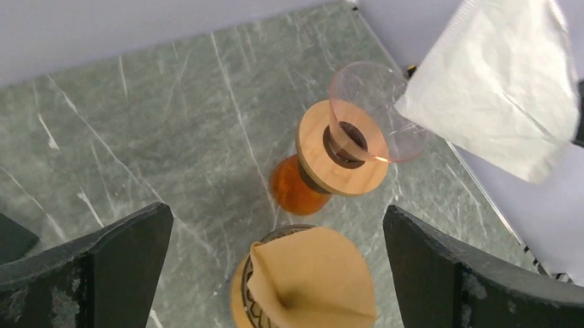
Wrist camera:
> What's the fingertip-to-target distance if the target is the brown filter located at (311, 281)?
0.184 m
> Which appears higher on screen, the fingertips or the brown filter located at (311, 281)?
the fingertips
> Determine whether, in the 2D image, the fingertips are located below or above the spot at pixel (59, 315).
above
